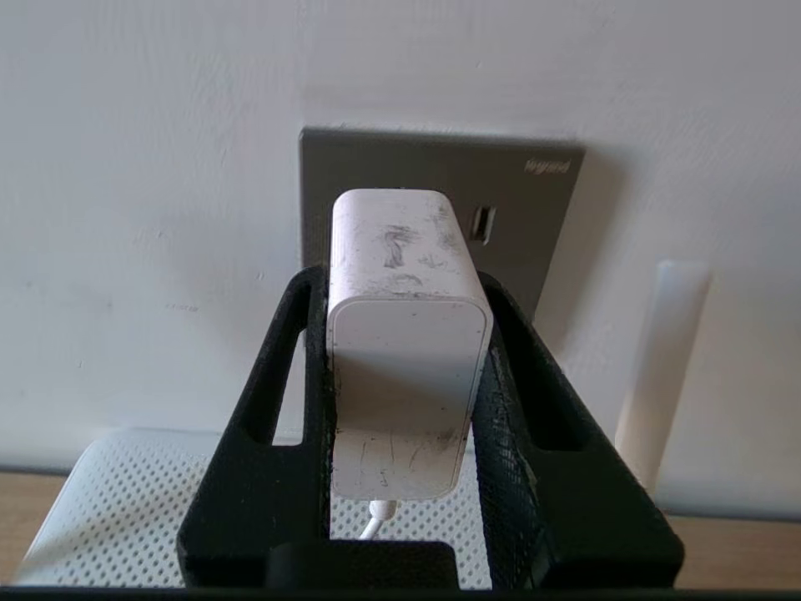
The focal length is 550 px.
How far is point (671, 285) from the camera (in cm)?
20.4
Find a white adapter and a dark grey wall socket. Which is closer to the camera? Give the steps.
White adapter: at (408, 333), depth ~ 9.6 cm
Dark grey wall socket: at (532, 209), depth ~ 18.1 cm
Compare the depths: 9.6 < 18.1
Closer: white adapter
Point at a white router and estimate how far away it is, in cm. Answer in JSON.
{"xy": [132, 500], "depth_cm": 23.9}
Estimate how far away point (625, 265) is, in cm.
19.9
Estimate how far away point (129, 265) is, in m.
0.215
